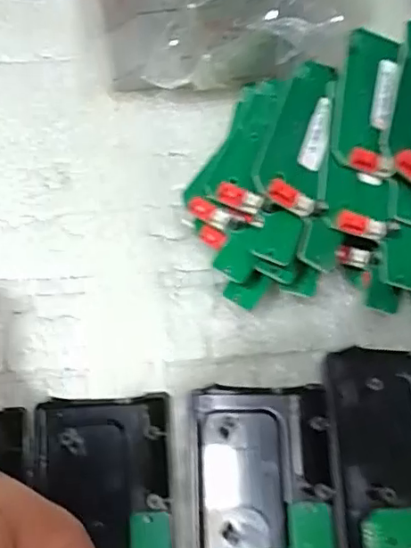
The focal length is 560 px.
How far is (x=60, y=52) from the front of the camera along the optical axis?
1.167ft

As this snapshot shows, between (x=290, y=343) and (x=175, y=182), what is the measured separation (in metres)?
0.113

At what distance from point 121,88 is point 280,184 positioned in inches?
5.34

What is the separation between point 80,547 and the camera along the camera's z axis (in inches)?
7.41

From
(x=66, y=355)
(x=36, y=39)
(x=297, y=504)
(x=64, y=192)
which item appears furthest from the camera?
(x=36, y=39)

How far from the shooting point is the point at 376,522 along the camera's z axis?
0.264 metres

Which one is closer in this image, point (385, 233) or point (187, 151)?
point (385, 233)

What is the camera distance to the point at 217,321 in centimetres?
30.4

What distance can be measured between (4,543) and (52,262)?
0.167m

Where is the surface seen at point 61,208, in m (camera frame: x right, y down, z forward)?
(-0.083, -0.037, 0.319)

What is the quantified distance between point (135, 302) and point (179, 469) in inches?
3.55

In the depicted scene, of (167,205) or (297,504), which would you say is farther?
(167,205)

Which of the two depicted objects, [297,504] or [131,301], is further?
[131,301]

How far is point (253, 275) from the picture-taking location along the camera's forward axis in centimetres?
29.0

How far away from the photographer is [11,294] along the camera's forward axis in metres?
0.299

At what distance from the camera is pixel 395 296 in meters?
0.303

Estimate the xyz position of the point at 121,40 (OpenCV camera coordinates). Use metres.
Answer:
(-0.047, -0.128, 0.317)

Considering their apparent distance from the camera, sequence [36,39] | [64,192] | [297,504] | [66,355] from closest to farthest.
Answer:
[297,504] < [66,355] < [64,192] < [36,39]

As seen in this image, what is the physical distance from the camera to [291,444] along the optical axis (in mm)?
276

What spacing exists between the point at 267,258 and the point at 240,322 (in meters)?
0.046

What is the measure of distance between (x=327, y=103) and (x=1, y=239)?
193 mm

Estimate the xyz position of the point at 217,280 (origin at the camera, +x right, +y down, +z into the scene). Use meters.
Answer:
(0.006, 0.004, 0.312)

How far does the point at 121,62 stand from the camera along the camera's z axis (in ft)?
1.087
